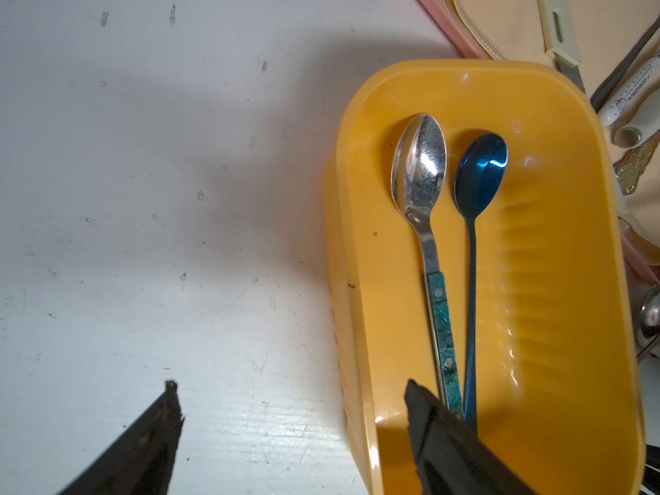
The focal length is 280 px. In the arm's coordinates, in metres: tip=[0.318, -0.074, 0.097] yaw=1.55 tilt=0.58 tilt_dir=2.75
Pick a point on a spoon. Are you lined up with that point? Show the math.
Spoon: pixel (483, 162)
Where the gripper would land: (262, 333)
Offset right in the picture ≈ 0.150 m
Offset up in the picture ≈ 0.107 m
Picture right, in the arm's axes = (cos(yaw), sin(yaw)) = (cos(1.55), sin(1.55)) = (0.021, 1.000)
Picture up, in the arm's axes = (-sin(yaw), cos(yaw)) = (-1.000, 0.021)
Move = offset right × picture right + offset up × picture up = 0.150 × (0.021, 1.000) + 0.107 × (-1.000, 0.021) = (-0.104, 0.152) m
Goal = tip + move = (0.318, -0.074) + (-0.104, 0.152) = (0.214, 0.078) m
Length of the move = √((-0.104)² + 0.152²) = 0.184 m
Lined up (within 0.02 m)? 0.184 ≥ 0.02, so no
